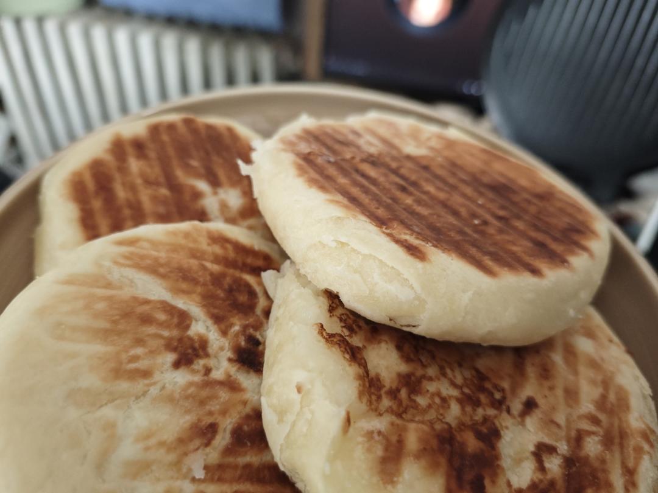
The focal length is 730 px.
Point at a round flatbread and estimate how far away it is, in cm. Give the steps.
Location: (430, 230)
Opposite edges: (244, 167), (596, 285)
Size in the image = √((596 - 244)² + (285 - 167)²) = 371 px
Actual size ≈ 10.0 cm
Distance from the camera = focal length × actual size / size in the image = 730 × 10.0 / 371 = 19.7 cm
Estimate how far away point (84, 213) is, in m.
0.218
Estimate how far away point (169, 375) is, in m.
0.182
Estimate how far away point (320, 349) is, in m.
0.177
